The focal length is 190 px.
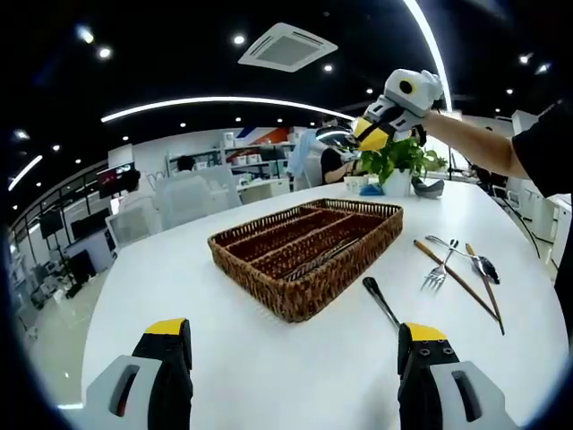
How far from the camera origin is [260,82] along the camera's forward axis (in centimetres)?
269.7

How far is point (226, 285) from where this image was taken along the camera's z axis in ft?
0.886

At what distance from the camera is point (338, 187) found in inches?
45.47

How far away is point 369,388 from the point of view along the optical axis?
0.100 metres

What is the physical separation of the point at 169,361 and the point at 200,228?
2.164 ft

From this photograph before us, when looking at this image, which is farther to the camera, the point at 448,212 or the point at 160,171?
the point at 160,171

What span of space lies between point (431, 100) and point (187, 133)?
5.600 metres

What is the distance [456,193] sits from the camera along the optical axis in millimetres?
708

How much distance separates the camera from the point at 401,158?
2.067ft

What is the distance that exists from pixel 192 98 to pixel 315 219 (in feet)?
11.862

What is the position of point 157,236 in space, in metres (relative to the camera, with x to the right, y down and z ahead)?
(-0.583, 0.015, 0.632)

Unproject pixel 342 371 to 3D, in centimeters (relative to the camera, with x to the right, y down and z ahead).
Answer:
(3.7, 11.3, 12.2)

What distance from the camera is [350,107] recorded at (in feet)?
13.983

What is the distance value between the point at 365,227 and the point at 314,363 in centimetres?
28.3

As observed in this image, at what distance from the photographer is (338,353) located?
140mm

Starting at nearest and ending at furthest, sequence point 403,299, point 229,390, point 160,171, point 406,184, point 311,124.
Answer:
point 229,390
point 403,299
point 406,184
point 160,171
point 311,124

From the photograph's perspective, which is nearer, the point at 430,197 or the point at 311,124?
the point at 430,197
